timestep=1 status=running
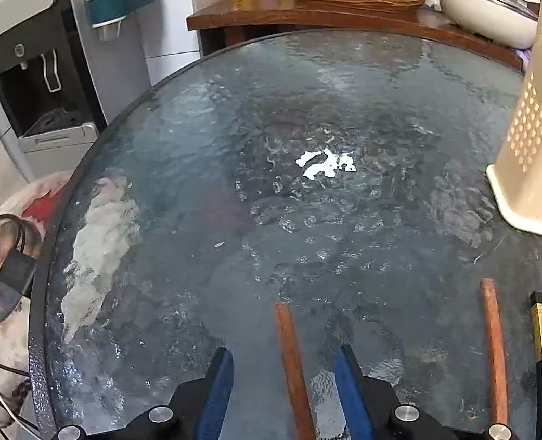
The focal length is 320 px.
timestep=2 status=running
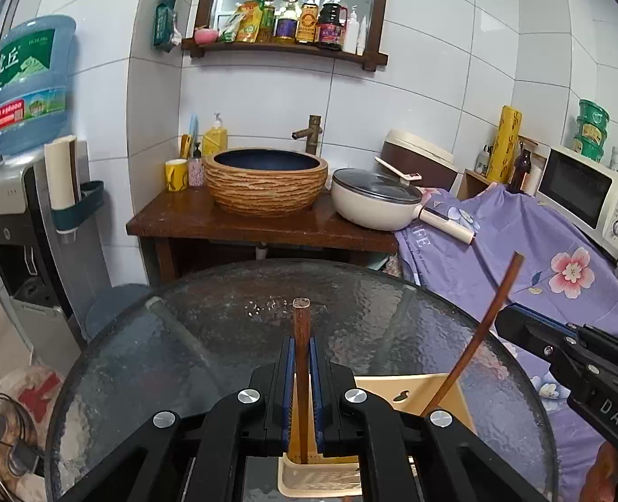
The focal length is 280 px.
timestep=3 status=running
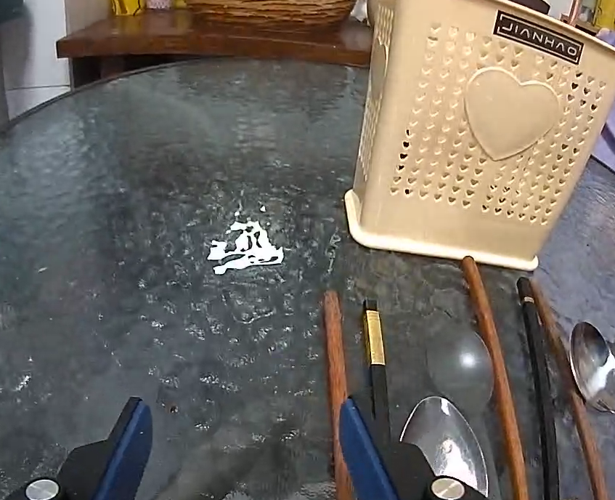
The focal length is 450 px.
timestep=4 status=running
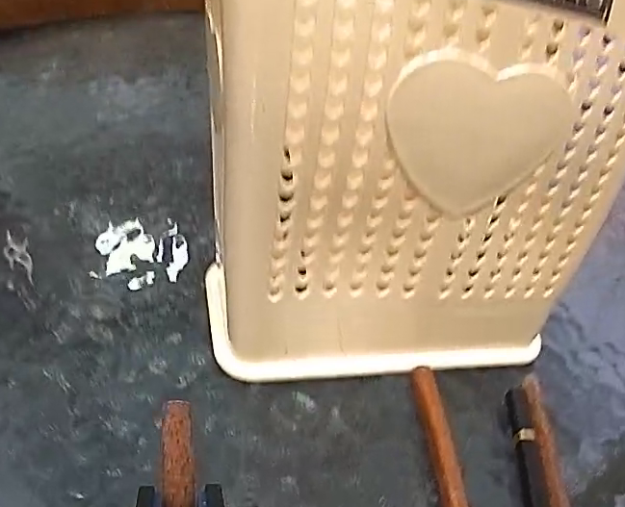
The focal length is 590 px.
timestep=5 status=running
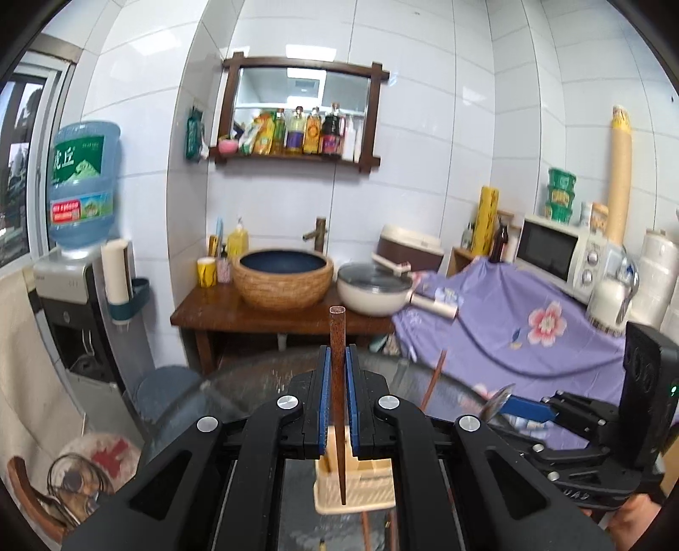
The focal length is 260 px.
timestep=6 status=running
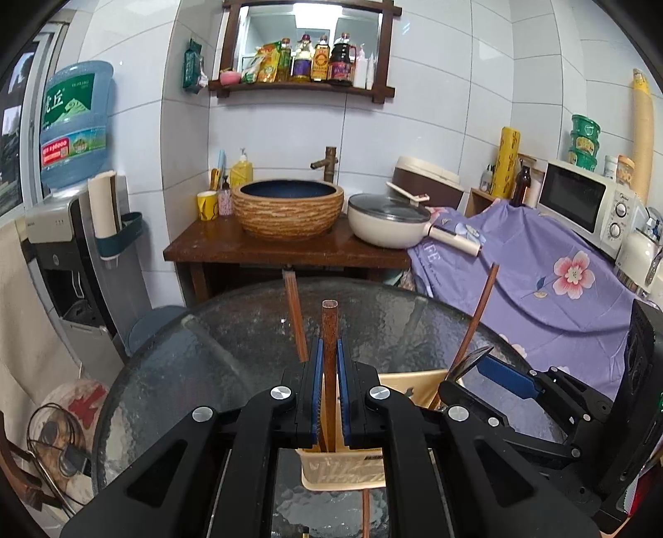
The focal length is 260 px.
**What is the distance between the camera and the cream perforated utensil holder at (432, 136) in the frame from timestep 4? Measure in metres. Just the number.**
0.151

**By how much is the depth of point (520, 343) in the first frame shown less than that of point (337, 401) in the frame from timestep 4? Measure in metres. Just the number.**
0.087

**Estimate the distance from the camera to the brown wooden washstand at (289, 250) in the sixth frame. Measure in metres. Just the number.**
0.738

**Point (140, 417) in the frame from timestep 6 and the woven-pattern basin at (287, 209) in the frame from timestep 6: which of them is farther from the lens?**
woven-pattern basin at (287, 209) in the frame from timestep 6

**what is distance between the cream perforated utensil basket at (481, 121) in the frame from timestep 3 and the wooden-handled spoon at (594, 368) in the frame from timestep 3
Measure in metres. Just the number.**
0.140

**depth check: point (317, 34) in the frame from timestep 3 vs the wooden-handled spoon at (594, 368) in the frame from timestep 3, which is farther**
point (317, 34) in the frame from timestep 3

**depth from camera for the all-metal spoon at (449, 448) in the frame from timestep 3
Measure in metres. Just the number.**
0.140

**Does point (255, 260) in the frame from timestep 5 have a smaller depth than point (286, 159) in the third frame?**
No

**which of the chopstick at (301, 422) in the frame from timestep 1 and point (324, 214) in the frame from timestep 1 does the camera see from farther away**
point (324, 214) in the frame from timestep 1

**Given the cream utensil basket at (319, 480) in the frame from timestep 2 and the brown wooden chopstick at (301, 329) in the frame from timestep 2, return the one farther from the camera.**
cream utensil basket

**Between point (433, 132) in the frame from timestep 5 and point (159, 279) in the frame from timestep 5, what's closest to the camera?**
point (159, 279) in the frame from timestep 5

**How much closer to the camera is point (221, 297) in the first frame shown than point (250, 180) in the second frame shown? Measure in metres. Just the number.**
0.535

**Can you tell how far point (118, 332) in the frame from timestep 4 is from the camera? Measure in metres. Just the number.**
0.213

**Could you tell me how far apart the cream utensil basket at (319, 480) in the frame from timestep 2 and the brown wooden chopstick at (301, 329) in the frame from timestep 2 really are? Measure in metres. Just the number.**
0.135

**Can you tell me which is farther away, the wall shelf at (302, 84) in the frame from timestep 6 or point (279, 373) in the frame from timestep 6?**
wall shelf at (302, 84) in the frame from timestep 6

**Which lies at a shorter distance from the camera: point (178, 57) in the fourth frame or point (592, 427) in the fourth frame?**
point (592, 427) in the fourth frame

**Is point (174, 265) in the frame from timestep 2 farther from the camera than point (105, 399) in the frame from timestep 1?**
Yes

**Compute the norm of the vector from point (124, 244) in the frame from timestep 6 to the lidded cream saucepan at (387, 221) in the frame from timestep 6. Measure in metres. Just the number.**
0.777

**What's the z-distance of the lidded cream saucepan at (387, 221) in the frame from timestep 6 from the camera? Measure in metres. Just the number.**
0.719

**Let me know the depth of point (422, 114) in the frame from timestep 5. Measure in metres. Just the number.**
1.060

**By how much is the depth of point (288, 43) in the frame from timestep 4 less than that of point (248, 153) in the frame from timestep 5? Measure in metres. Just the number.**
0.809

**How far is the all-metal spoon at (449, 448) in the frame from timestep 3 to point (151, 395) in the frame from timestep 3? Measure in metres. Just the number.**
0.116

